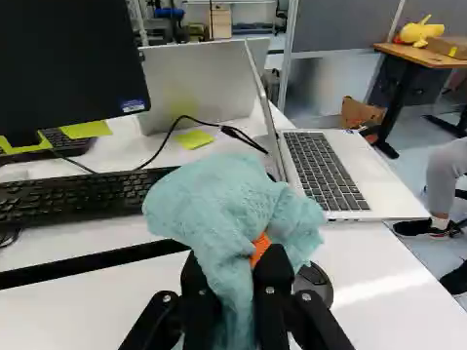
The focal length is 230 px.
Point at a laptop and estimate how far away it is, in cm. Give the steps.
Location: (202, 81)
Edges: (192, 43), (198, 118)
Size in the image = √((198 − 192)² + (118 − 43)²) = 75 px
True size ≈ 18.0 cm
Depth = focal length × true size ÷ size in the image = 230 × 18.0 ÷ 75 = 55.2 cm
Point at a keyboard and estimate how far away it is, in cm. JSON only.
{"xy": [328, 183], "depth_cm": 44.2}
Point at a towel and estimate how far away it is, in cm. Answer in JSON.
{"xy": [219, 201], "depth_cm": 11.5}
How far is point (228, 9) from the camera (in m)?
4.969
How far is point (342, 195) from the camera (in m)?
0.418
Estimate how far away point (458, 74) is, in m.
2.181
